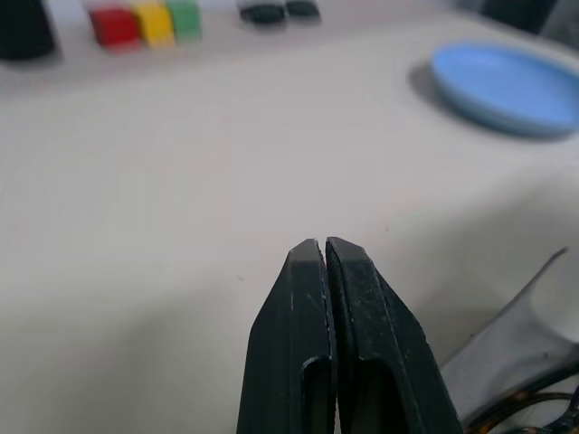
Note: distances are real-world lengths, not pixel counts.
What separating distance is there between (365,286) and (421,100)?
0.366m

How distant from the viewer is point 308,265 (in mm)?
76

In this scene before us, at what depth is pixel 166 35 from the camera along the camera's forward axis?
429mm

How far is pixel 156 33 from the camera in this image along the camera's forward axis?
0.420 metres

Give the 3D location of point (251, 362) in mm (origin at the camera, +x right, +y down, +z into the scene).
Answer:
(-7, 25, 62)

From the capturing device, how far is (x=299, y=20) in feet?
1.791

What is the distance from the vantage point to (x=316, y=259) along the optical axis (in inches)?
3.08

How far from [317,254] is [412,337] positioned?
27mm

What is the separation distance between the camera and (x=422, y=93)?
1.297 ft

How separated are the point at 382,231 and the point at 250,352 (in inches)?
7.34

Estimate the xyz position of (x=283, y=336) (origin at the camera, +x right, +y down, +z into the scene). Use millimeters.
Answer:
(-1, 21, 62)

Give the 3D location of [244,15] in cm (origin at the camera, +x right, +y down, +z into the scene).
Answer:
(-6.6, -30.1, 52.1)

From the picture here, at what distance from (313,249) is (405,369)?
0.114 feet

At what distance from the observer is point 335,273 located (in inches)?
3.04

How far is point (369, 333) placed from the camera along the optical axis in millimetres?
62

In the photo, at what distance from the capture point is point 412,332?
2.54 inches
